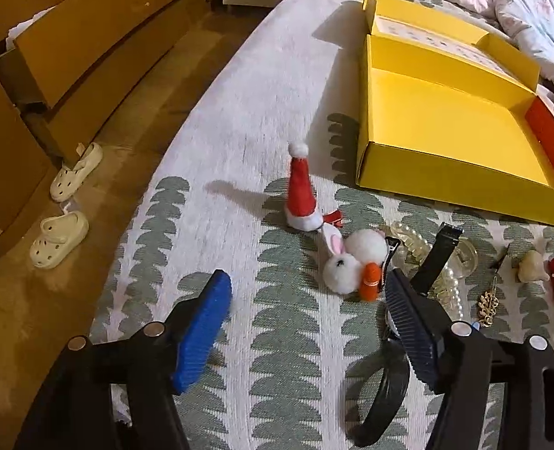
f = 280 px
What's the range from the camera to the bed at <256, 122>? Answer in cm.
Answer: I'd estimate 29.8 centimetres.
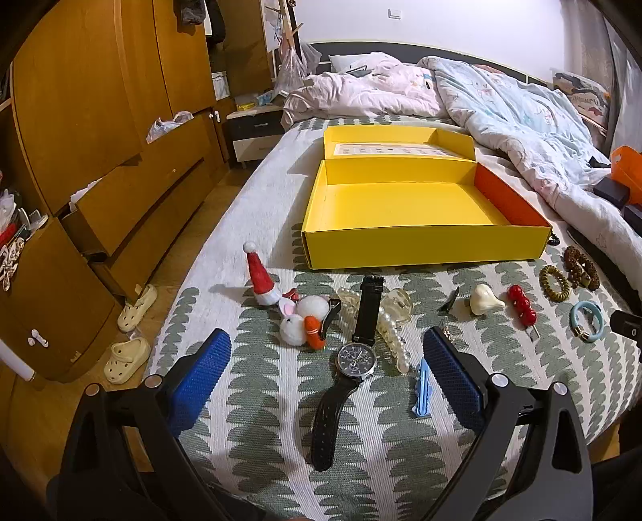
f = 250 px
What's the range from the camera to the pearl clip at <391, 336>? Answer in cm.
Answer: I'd estimate 21.3 centimetres.
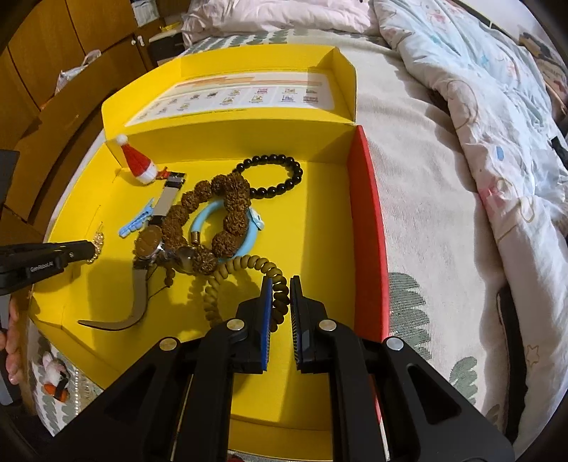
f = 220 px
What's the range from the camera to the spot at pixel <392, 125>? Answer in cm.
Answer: I'd estimate 25.2 centimetres.
